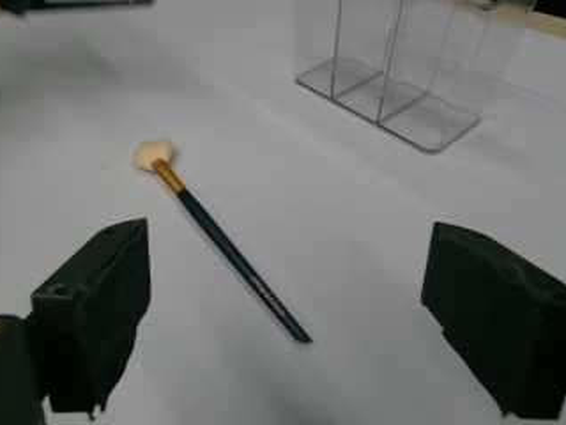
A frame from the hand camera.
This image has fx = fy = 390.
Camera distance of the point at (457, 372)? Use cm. 15.3 cm
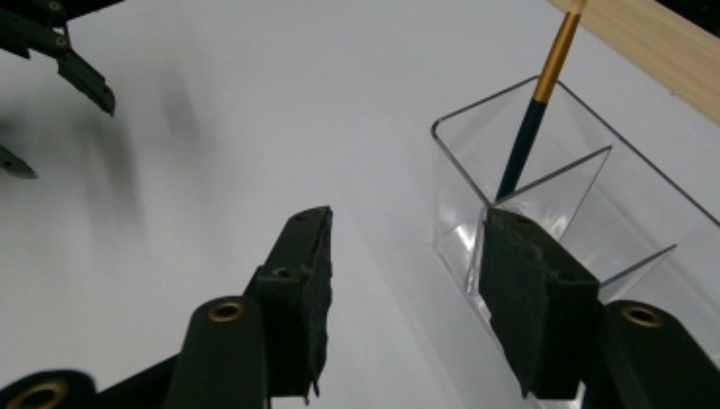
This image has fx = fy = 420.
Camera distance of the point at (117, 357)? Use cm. 25.3 cm
